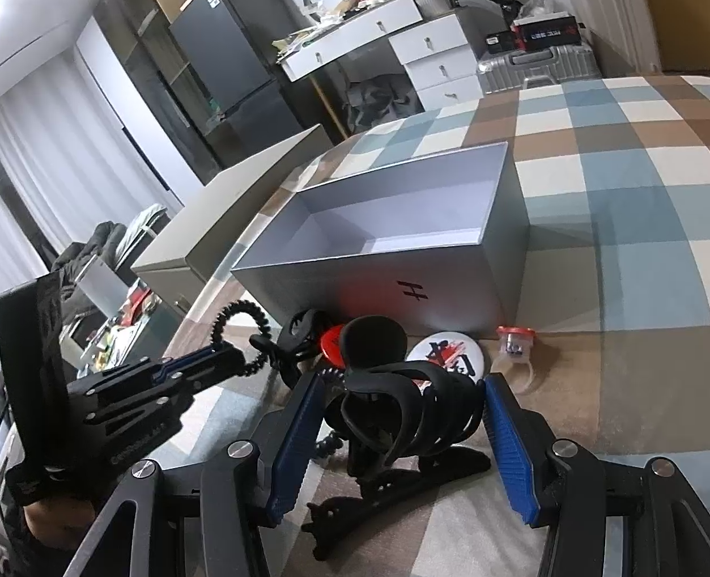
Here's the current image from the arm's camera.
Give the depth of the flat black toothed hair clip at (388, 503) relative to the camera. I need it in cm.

13.0

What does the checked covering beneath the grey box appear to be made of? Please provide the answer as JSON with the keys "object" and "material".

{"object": "checked covering", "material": "fabric"}

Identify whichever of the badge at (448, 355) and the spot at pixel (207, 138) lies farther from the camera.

spot at pixel (207, 138)

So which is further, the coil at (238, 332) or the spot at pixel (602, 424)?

coil at (238, 332)

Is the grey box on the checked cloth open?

Yes, the grey box is open.

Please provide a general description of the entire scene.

A robotic gripper with blue pads on its jaws is positioned over a bed or table covered with a checked cloth, where a group of small, mostly black accessories lies in front of an open grey box. Another gripper-like device is visible on the left. The background shows a room with white drawers, a silver suitcase, a dark cabinet and pale curtains.

